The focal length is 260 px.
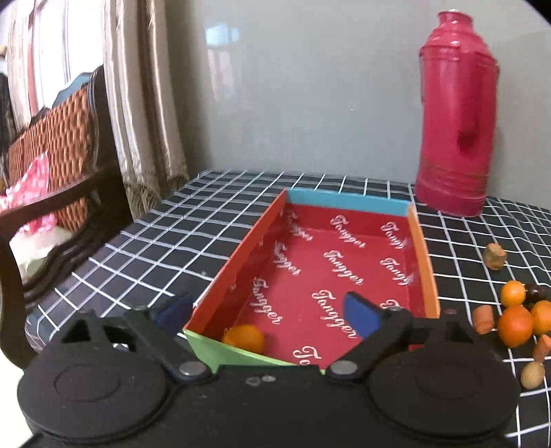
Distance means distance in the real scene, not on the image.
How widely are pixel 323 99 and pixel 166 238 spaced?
412mm

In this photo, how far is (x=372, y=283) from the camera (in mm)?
250

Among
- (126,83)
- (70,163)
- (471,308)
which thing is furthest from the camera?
(70,163)

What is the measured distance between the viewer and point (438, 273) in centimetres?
25.0

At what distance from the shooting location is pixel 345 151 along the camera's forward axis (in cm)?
51.6

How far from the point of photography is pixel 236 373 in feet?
0.192

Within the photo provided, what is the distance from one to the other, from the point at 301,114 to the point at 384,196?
0.251 metres

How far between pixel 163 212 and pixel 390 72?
520mm

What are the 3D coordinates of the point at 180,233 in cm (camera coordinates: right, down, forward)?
(-13.5, -0.2, 37.1)

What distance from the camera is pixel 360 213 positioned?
31.1 centimetres

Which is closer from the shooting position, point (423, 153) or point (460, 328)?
point (460, 328)

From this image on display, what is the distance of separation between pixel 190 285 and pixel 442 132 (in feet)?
1.387

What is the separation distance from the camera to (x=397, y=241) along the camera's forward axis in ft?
0.994

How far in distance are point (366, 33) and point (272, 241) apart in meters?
0.458

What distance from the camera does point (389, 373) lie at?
0.177 ft

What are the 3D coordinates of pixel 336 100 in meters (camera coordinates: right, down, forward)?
(0.139, -0.278, 0.469)

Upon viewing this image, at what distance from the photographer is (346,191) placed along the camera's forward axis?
0.454 metres

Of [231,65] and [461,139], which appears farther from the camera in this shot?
[231,65]

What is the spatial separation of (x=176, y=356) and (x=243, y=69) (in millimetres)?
604

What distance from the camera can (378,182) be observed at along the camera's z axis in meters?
0.486

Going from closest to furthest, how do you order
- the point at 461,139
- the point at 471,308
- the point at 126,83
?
the point at 471,308 → the point at 461,139 → the point at 126,83

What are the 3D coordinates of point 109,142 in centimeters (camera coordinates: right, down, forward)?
(-46.7, -26.6, 60.4)

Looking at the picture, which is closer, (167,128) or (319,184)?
(319,184)
